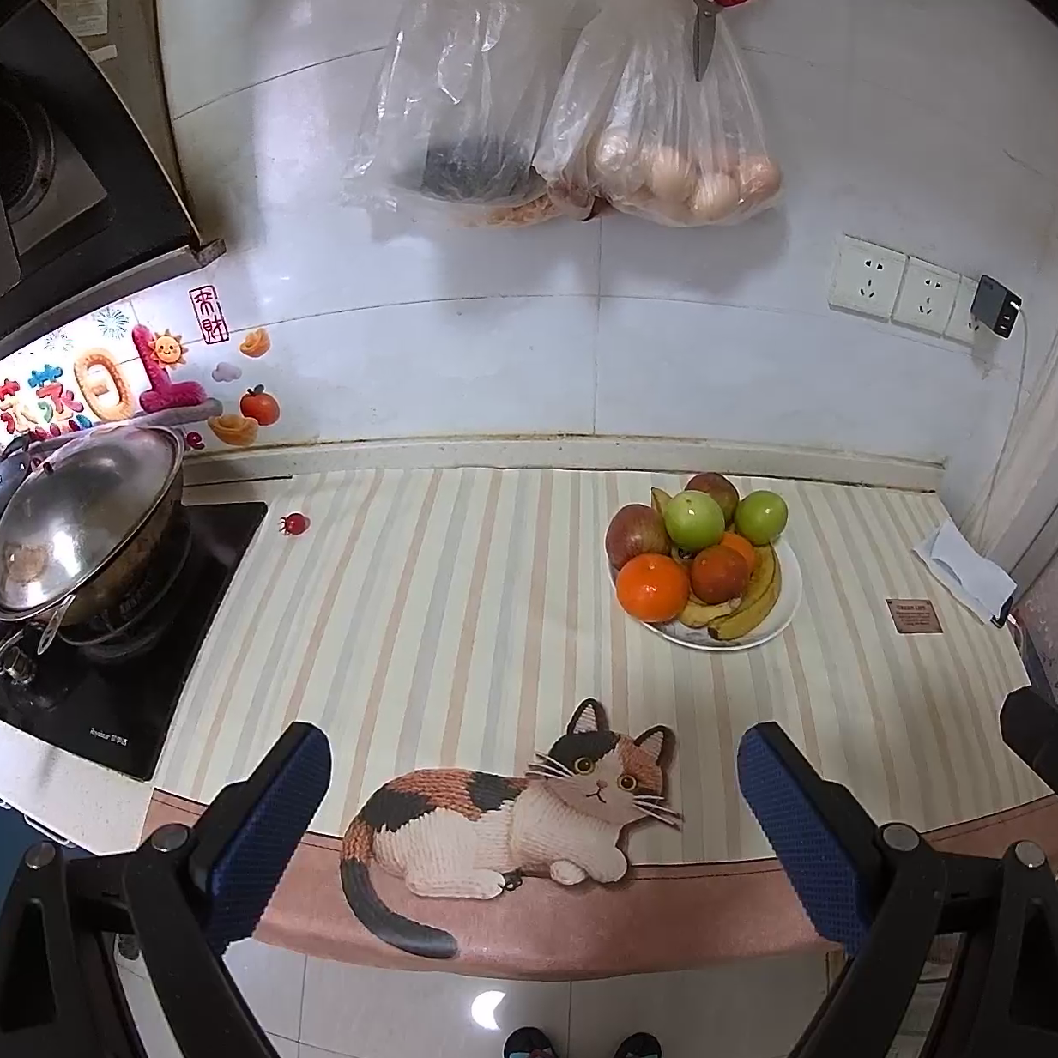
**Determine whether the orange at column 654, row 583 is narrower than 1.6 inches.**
No

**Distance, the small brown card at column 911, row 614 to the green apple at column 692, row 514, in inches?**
12.4 inches

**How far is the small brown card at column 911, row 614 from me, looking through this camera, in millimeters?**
494 millimeters

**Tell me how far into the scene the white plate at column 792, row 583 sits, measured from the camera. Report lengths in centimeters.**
49.9 centimeters

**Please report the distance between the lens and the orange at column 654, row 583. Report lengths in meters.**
0.444 meters

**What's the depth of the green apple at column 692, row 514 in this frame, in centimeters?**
45.7 centimeters

